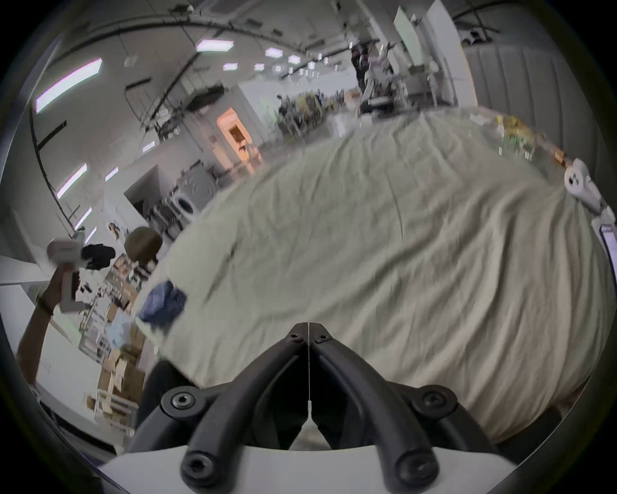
<question>Find the depth of the spot at (x=227, y=163). Report lengths in millimetres. Answer in JSON.</question>
<answer>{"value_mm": 6617}</answer>
<question>What's the distance between the spot at (x=227, y=163) and the spot at (x=359, y=174)? Report lengths in millimetres. Answer in JSON.</question>
<answer>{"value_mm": 7843}</answer>
<question>please estimate depth for the spot at (x=442, y=276)
Report lengths in millimetres. Answer in JSON.</question>
<answer>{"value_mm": 188}</answer>
<question>What's nearer the camera in this picture, the spot at (x=168, y=175) or the spot at (x=289, y=216)? Answer in JSON.</question>
<answer>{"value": "spot at (x=289, y=216)"}</answer>
<question>Compare the spot at (x=391, y=209) with the spot at (x=359, y=174): which one is closer to the camera? Answer in JSON.</question>
<answer>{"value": "spot at (x=391, y=209)"}</answer>
